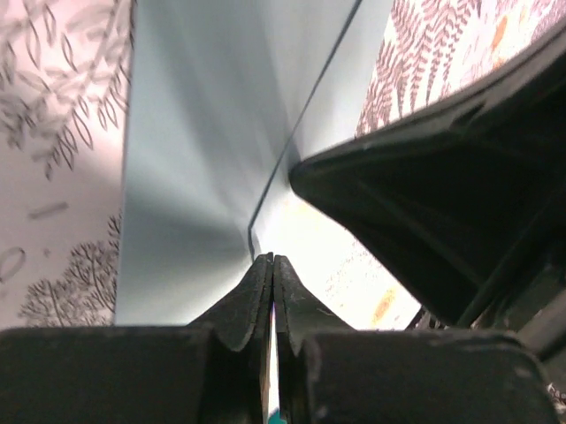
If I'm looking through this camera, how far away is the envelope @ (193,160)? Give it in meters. roughly 0.116 meters
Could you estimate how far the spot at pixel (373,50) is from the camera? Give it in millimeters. roughly 164 millimeters
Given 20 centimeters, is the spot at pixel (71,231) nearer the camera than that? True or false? true
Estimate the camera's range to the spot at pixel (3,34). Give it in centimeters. roughly 7.2 centimeters
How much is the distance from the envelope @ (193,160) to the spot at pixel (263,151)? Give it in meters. roughly 0.030 meters
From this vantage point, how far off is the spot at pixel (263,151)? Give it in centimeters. roughly 13.8 centimeters
